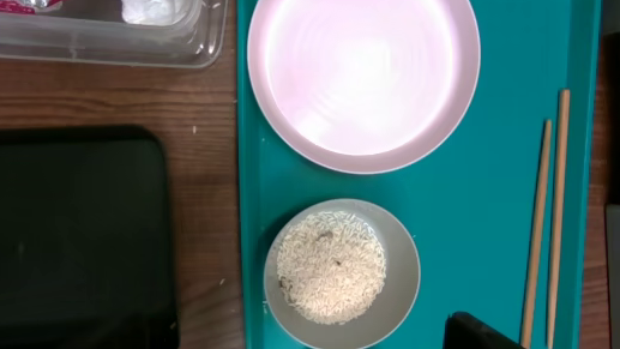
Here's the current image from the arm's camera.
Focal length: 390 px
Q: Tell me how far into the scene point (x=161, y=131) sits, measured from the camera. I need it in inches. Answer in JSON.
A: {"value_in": 12.4}
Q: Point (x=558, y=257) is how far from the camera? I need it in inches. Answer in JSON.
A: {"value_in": 14.2}
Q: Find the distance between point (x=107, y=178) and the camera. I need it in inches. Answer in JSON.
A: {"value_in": 12.2}
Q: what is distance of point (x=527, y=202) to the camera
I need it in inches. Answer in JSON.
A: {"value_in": 14.1}
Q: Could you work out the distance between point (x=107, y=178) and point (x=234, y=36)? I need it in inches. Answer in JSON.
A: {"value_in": 6.1}
